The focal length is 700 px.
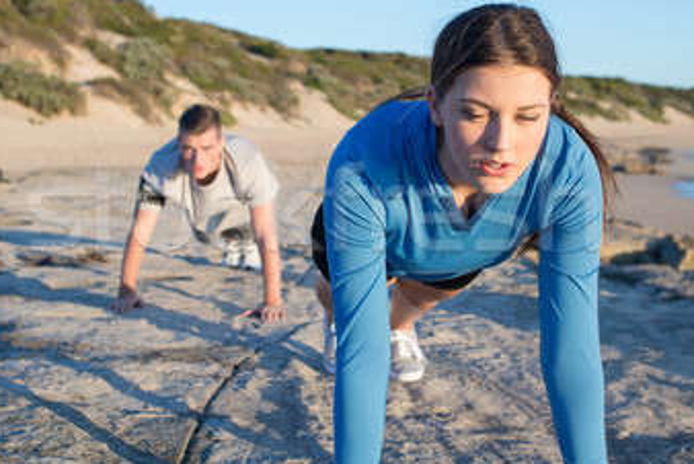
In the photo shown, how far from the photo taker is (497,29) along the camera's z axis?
145cm

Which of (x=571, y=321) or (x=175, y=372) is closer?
(x=571, y=321)

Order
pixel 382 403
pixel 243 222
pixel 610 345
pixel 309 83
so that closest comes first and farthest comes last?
pixel 382 403
pixel 610 345
pixel 243 222
pixel 309 83

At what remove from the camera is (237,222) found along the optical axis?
4466 millimetres

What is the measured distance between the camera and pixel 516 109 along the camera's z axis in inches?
58.4

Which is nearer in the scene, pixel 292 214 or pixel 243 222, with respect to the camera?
pixel 243 222

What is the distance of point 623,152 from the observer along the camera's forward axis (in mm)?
17470

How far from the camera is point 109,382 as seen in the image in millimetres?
2547

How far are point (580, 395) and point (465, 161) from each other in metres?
0.61

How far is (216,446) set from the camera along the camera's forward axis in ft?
7.01

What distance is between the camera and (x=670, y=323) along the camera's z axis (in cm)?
351

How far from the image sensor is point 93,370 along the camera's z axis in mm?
2656

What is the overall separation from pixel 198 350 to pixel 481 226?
1586 millimetres

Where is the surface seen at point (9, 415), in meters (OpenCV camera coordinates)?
(-1.09, 0.59, 2.21)

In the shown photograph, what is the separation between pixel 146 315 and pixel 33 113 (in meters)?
12.2

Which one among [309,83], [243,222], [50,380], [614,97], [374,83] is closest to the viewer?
[50,380]

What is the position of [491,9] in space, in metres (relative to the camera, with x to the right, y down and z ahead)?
(0.31, -0.48, 1.50)

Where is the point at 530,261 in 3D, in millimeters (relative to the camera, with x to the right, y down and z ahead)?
(1332, 213, 5159)

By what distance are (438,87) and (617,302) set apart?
271 cm

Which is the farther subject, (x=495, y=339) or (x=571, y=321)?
(x=495, y=339)

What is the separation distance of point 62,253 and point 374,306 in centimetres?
370

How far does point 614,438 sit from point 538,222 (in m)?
0.93

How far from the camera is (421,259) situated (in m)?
2.04
